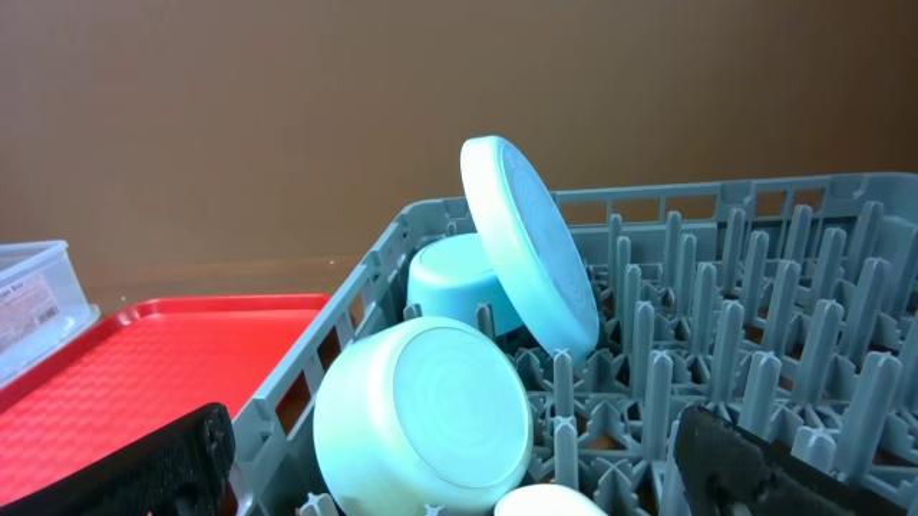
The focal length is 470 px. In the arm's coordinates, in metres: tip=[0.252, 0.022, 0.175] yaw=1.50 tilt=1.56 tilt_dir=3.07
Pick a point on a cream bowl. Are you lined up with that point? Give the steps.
Cream bowl: pixel (423, 416)
Where the gripper would land, going straight down: below the picture
Error right in the picture ≈ -0.025 m
Error up in the picture ≈ 0.091 m
Picture right, in the arm's axes = (cos(yaw), sin(yaw)) = (cos(1.50), sin(1.50)) = (0.071, 0.997)
Picture up, in the arm's axes = (-sin(yaw), cos(yaw)) = (-0.997, 0.071)
Move = error right × picture right + error up × picture up = -0.025 × (0.071, 0.997) + 0.091 × (-0.997, 0.071) = (-0.093, -0.018) m
New position = tip + move = (0.252, 0.022) + (-0.093, -0.018) = (0.159, 0.004) m
Length of the move = √((-0.093)² + (-0.018)²) = 0.095 m
Lined up (within 0.02 m)? 0.095 ≥ 0.02, so no
